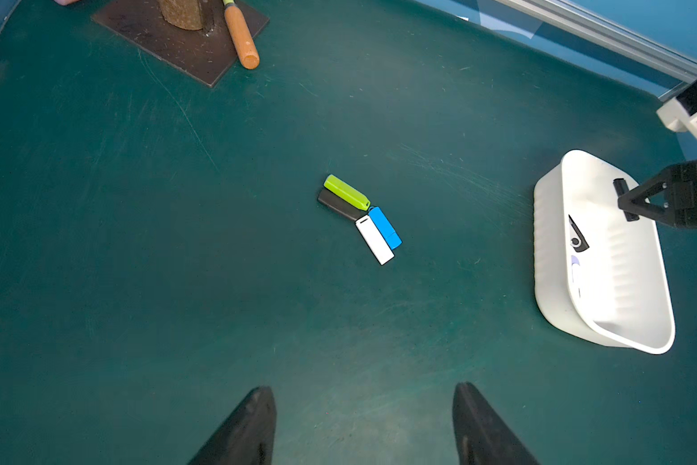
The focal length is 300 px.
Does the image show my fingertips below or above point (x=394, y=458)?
above
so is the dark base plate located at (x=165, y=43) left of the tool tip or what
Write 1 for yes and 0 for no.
1
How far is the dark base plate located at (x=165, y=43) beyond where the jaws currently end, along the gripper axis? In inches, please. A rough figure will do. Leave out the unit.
13
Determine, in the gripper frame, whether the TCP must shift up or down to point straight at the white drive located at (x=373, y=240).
down
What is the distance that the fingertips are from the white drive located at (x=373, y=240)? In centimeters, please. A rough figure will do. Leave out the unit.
25
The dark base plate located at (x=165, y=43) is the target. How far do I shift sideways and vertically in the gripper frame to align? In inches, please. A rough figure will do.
9 to the left and 4 up
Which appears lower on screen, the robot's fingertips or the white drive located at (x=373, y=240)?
the robot's fingertips
